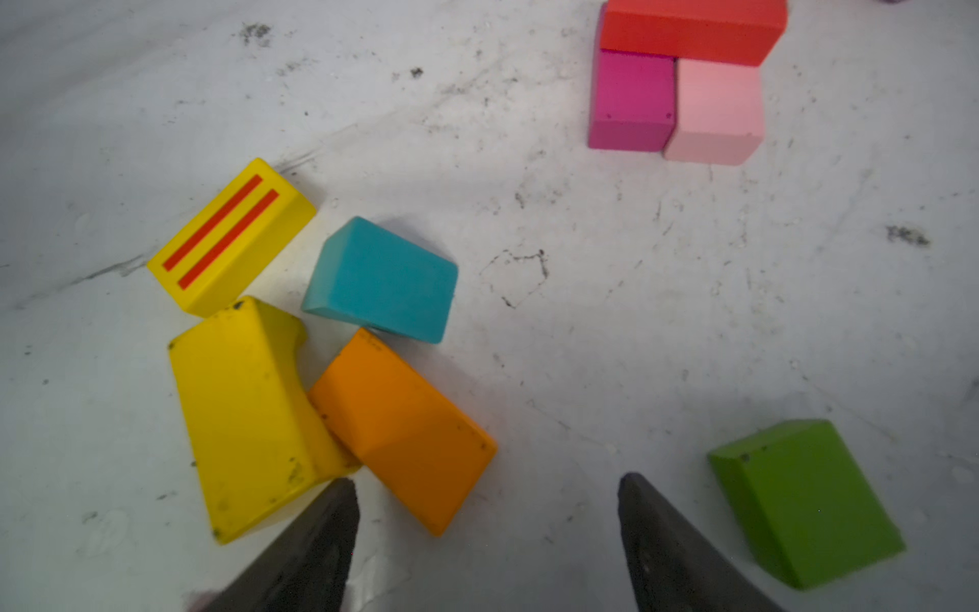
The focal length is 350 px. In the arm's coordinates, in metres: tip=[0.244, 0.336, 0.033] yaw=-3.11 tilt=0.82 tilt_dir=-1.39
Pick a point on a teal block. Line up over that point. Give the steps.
Teal block: pixel (381, 281)
Where the gripper would land: (488, 482)
Gap right in the picture ≈ -0.032 m
Gap up in the picture ≈ 0.059 m
Picture right, in the arm's axes = (cos(yaw), sin(yaw)) = (cos(-3.11), sin(-3.11)) = (-1.000, -0.032)
Picture up, in the arm's axes = (-sin(yaw), cos(yaw)) = (0.032, -1.000)
Move = gap right * picture right + gap up * picture up = -0.032 * (-1.000, -0.032) + 0.059 * (0.032, -1.000) = (0.034, -0.058) m
New position = tip + move = (0.244, 0.336) + (0.034, -0.058) = (0.278, 0.278) m
Distance to move = sqrt(0.034^2 + (-0.058)^2) = 0.067 m
Lined up before moving (within 0.02 m)? 0.067 >= 0.02, so no
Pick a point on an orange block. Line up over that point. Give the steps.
Orange block: pixel (403, 429)
Where the gripper would land: (488, 482)
Gap right in the picture ≈ -0.024 m
Gap up in the picture ≈ 0.016 m
Picture right, in the arm's axes = (cos(yaw), sin(yaw)) = (cos(-3.11), sin(-3.11)) = (-1.000, -0.032)
Picture up, in the arm's axes = (-sin(yaw), cos(yaw)) = (0.032, -1.000)
Move = gap right * picture right + gap up * picture up = -0.024 * (-1.000, -0.032) + 0.016 * (0.032, -1.000) = (0.025, -0.015) m
New position = tip + move = (0.244, 0.336) + (0.025, -0.015) = (0.269, 0.321) m
Distance to move = sqrt(0.025^2 + (-0.015)^2) = 0.029 m
Lined up before moving (within 0.02 m)? 0.029 >= 0.02, so no
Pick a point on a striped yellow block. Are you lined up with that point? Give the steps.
Striped yellow block: pixel (233, 238)
Where the gripper would land: (488, 482)
Gap right in the picture ≈ -0.094 m
Gap up in the picture ≈ 0.079 m
Picture right, in the arm's axes = (cos(yaw), sin(yaw)) = (cos(-3.11), sin(-3.11)) = (-1.000, -0.032)
Picture up, in the arm's axes = (-sin(yaw), cos(yaw)) = (0.032, -1.000)
Move = gap right * picture right + gap up * picture up = -0.094 * (-1.000, -0.032) + 0.079 * (0.032, -1.000) = (0.097, -0.076) m
New position = tip + move = (0.244, 0.336) + (0.097, -0.076) = (0.341, 0.260) m
Distance to move = sqrt(0.097^2 + (-0.076)^2) = 0.123 m
Lined up (within 0.02 m)? 0.123 >= 0.02, so no
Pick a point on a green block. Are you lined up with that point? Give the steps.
Green block: pixel (804, 498)
Where the gripper would land: (488, 482)
Gap right in the picture ≈ 0.083 m
Gap up in the picture ≈ -0.001 m
Picture right, in the arm's axes = (cos(yaw), sin(yaw)) = (cos(-3.11), sin(-3.11)) = (-1.000, -0.032)
Picture up, in the arm's axes = (-sin(yaw), cos(yaw)) = (0.032, -1.000)
Move = gap right * picture right + gap up * picture up = 0.083 * (-1.000, -0.032) + (-0.001) * (0.032, -1.000) = (-0.083, -0.002) m
New position = tip + move = (0.244, 0.336) + (-0.083, -0.002) = (0.161, 0.334) m
Distance to move = sqrt((-0.083)^2 + (-0.002)^2) = 0.083 m
Lined up (within 0.02 m)? 0.083 >= 0.02, so no
